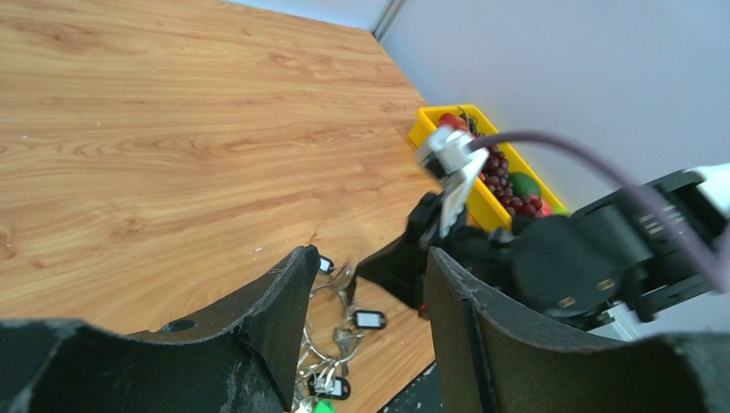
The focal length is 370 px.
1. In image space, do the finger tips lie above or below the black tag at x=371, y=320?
above
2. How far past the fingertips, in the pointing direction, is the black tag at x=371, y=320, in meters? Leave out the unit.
0.088
